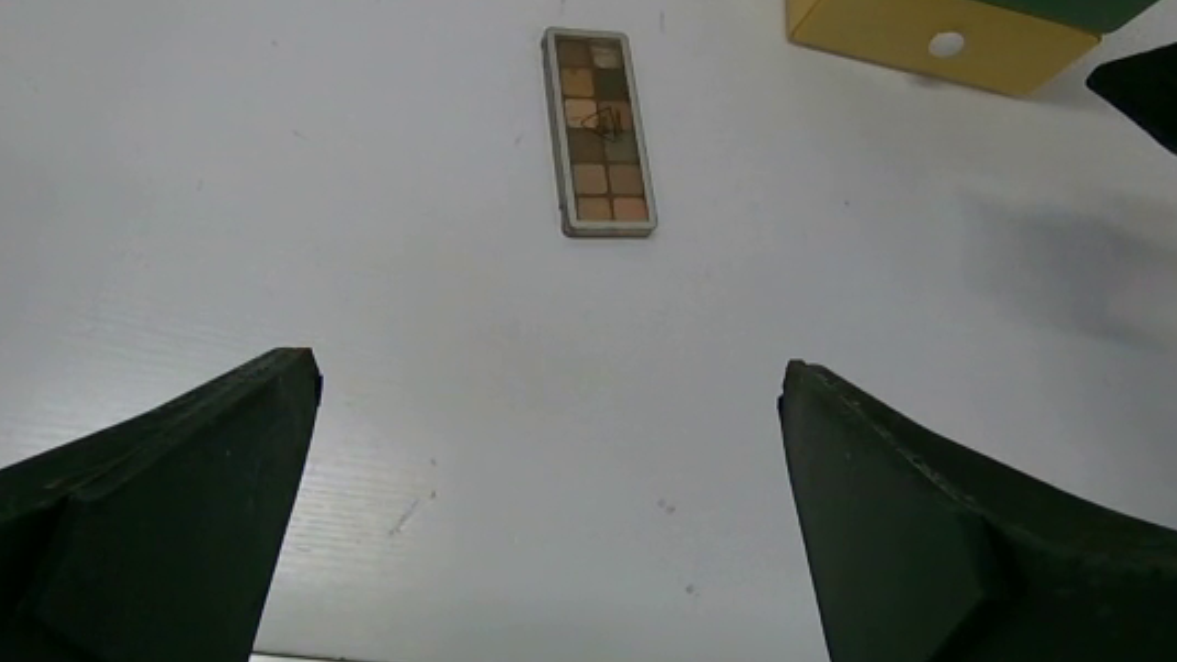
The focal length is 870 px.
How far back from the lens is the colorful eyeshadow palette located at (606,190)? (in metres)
Roughly 0.480m.
